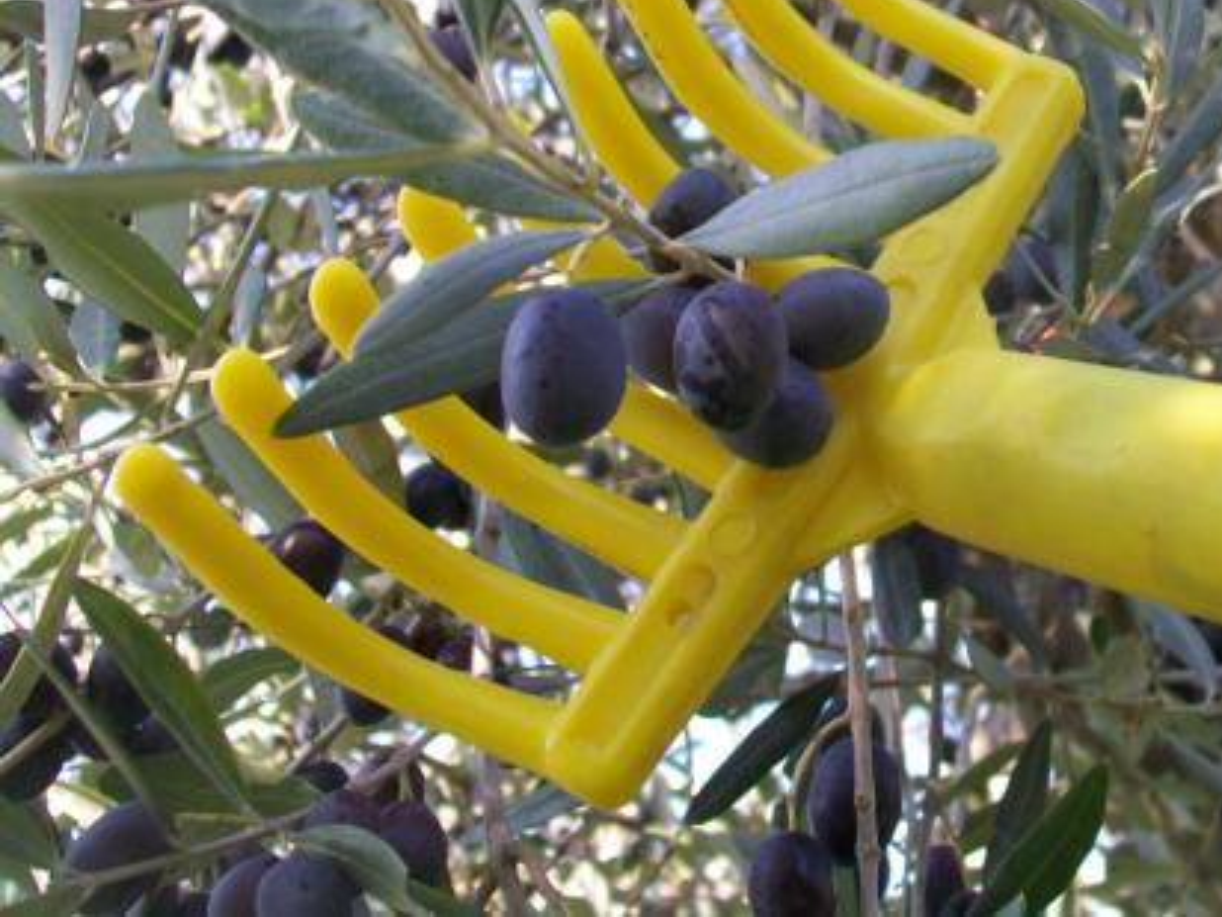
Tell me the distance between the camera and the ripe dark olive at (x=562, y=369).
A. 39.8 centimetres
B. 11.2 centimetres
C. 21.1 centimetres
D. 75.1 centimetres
A
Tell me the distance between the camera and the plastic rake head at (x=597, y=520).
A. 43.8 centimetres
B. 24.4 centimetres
A
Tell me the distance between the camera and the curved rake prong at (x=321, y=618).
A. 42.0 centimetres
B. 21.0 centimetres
A
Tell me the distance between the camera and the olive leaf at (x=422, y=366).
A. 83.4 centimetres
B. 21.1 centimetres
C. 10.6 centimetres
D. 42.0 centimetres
D
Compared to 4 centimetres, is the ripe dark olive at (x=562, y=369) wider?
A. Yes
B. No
B
